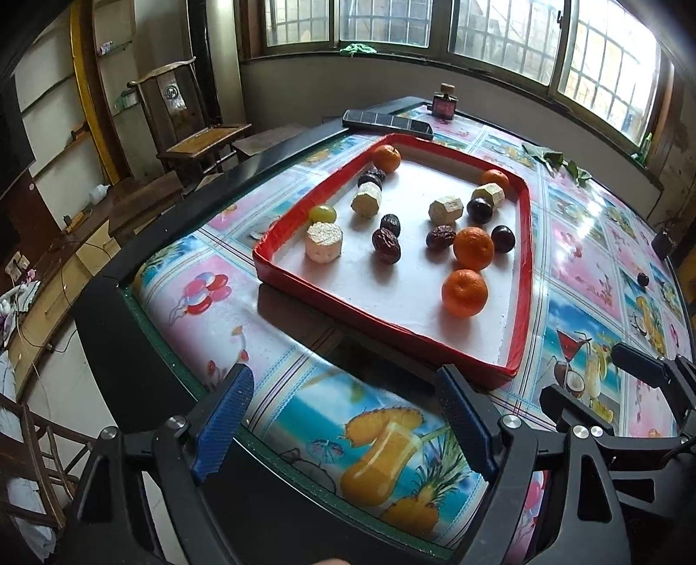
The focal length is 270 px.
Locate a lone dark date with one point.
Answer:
(643, 279)

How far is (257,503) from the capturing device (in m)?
0.108

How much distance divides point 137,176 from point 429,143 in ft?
6.090

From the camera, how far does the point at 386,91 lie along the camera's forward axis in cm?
111.1

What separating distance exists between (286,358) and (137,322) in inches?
5.29

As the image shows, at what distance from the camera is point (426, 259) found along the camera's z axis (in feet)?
0.726

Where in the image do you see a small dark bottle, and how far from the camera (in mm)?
(445, 102), 477 mm

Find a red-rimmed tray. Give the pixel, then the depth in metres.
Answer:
(524, 244), 0.218 metres

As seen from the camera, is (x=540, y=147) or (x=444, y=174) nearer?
(x=444, y=174)

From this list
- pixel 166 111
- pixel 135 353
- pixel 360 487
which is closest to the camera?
pixel 360 487

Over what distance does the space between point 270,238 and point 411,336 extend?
0.130 metres

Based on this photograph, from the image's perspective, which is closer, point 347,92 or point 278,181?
point 278,181

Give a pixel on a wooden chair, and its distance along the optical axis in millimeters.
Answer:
[196,131], 1223 millimeters

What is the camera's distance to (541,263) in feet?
0.757

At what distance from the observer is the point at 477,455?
64 millimetres

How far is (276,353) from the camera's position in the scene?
0.543 ft

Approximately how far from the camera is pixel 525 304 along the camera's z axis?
172mm

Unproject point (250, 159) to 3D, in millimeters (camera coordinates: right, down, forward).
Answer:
(-136, -194, 335)

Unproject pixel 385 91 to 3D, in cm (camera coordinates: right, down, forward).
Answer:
(21.1, -107.1, 110.8)

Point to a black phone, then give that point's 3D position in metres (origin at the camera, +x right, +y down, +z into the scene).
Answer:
[387,123], at (0.077, -0.308, 0.410)

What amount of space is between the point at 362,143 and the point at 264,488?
43.9 centimetres

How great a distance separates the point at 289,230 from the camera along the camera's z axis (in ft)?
0.727
